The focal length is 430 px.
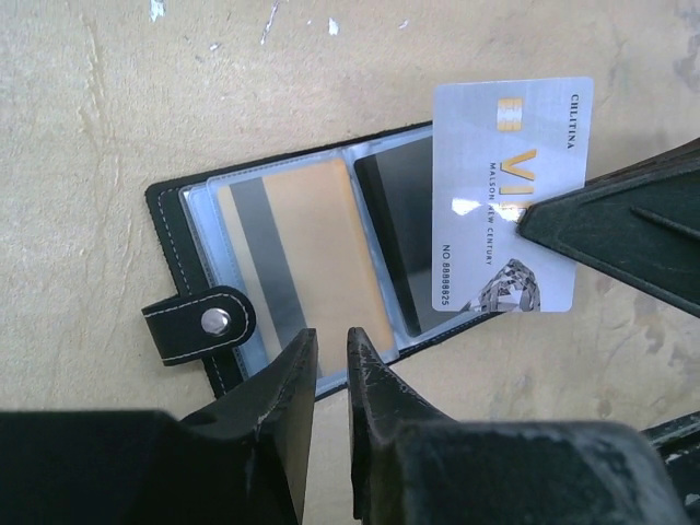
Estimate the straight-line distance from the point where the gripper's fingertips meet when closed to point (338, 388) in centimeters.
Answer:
4.7

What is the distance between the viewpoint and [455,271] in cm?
16.4

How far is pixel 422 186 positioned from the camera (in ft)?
0.642

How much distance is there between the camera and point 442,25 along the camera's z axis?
0.687 feet

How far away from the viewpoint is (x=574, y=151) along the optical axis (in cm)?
14.6

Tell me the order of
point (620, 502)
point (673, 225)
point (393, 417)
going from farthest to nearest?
point (673, 225) > point (393, 417) > point (620, 502)

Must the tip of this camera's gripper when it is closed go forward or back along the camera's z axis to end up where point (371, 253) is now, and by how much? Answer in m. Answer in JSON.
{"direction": "forward", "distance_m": 0.039}

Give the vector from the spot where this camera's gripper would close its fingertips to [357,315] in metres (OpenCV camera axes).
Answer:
(0.009, -0.003, 0.038)

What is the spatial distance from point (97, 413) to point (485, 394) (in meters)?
0.221

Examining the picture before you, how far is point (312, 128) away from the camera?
0.183 metres

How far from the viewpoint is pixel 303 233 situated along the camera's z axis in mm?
174

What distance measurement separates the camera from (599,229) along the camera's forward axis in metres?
0.147

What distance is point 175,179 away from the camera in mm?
157

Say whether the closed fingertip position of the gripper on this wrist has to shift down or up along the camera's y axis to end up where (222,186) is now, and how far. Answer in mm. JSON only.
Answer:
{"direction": "up", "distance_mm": 55}

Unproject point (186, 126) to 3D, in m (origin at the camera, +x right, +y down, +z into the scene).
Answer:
(-0.065, -0.054, 0.162)

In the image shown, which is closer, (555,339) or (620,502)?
(620,502)

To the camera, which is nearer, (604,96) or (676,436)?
(604,96)

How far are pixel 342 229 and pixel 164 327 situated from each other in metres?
0.081

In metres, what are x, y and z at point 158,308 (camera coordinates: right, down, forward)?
(-0.066, 0.014, 0.142)

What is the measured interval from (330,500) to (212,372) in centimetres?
8.3

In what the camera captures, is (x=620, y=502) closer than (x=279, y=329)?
Yes

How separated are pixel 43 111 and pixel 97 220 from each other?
0.040 meters

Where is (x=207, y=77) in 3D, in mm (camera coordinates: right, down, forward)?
(-58, -74, 165)

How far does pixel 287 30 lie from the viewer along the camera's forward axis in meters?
0.177

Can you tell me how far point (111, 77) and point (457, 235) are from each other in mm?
139

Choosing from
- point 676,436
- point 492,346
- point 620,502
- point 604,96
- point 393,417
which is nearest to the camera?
point 620,502

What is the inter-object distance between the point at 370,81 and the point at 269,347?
0.413 feet
